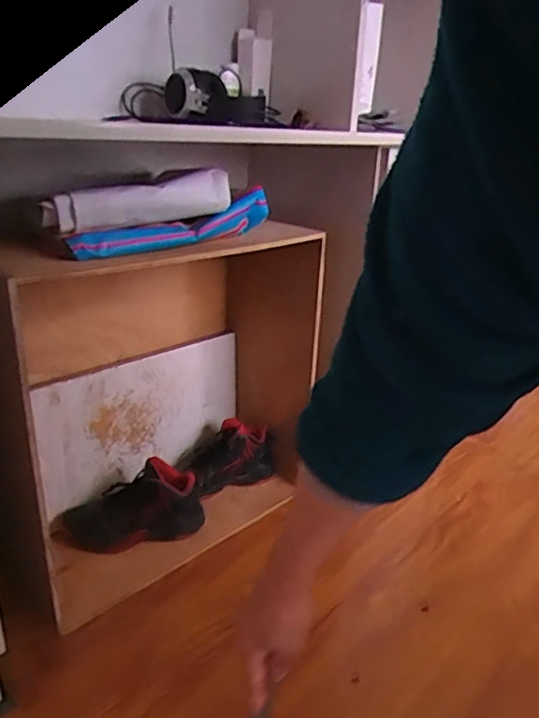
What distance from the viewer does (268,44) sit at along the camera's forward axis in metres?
1.283

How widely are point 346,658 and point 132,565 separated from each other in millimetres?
426

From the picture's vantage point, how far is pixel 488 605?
999 mm

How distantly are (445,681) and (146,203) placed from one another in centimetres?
86.7

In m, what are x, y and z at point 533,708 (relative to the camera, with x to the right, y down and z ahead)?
(0.394, 0.520, 0.833)

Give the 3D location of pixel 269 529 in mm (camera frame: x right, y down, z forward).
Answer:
(-1, 357, 1168)

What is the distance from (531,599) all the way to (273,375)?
65.0 cm

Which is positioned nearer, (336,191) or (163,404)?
(336,191)

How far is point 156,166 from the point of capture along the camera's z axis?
1048mm

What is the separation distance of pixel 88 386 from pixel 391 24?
108.7 centimetres

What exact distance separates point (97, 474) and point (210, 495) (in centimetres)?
24.6

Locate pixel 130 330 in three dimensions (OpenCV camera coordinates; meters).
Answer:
(-0.280, -0.058, 1.127)

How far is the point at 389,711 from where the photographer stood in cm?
82.9

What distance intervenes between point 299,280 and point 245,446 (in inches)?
15.59

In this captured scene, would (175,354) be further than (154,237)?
Yes

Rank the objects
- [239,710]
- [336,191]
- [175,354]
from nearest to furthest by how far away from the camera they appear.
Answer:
[239,710] → [336,191] → [175,354]

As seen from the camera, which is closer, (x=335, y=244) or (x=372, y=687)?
(x=372, y=687)

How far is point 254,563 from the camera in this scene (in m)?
1.076

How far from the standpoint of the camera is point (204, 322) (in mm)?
1299

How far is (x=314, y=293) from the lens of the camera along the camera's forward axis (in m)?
1.122

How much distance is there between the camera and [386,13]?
1.321 m

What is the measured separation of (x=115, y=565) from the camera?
1.054 meters

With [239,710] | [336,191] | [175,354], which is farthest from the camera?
[175,354]
